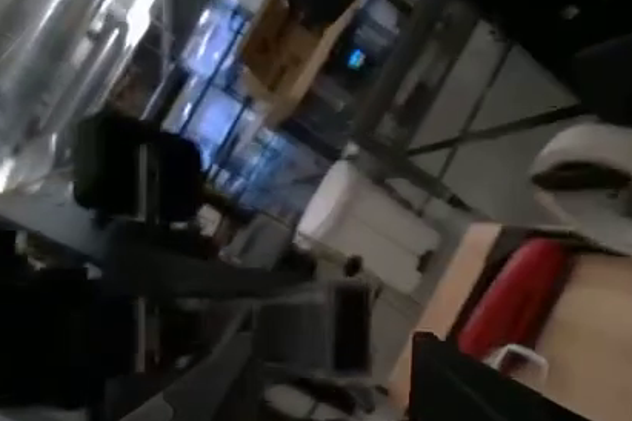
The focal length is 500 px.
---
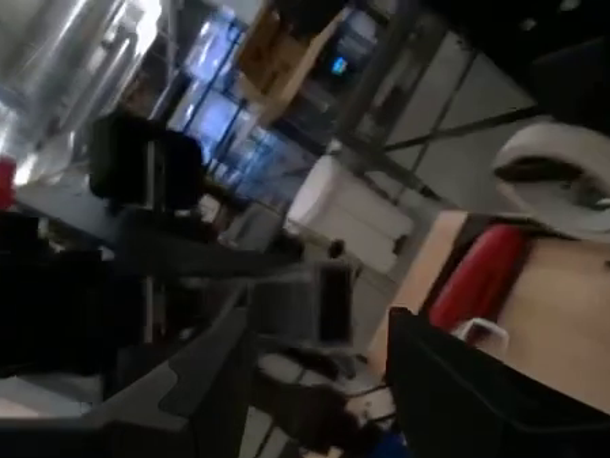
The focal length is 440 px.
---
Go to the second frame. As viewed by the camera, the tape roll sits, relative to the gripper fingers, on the right.
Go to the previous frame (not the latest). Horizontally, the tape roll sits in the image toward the right.
